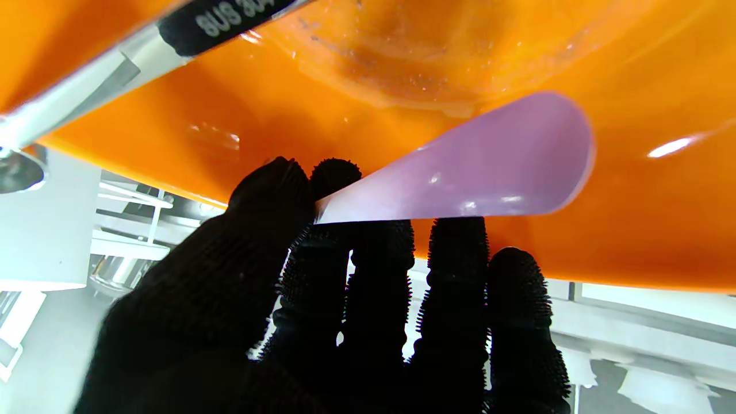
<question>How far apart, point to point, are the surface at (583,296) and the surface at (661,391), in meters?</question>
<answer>0.092m</answer>
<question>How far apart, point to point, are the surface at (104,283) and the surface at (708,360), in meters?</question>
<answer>0.763m</answer>
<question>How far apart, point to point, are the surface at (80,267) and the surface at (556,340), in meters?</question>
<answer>0.369m</answer>
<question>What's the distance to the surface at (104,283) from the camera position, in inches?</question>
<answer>20.2in</answer>
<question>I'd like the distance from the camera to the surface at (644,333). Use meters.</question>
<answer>0.281m</answer>
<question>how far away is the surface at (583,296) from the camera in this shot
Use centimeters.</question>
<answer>30.4cm</answer>
